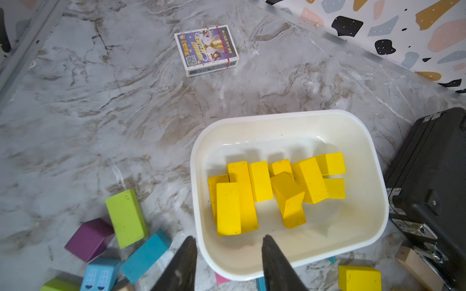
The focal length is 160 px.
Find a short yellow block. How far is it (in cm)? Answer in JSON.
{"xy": [356, 278], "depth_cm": 23.7}
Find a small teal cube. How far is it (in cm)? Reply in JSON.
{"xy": [99, 280], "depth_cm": 18.1}
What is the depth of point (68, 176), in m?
0.207
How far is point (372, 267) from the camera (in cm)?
25.9
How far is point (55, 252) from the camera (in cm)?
19.3
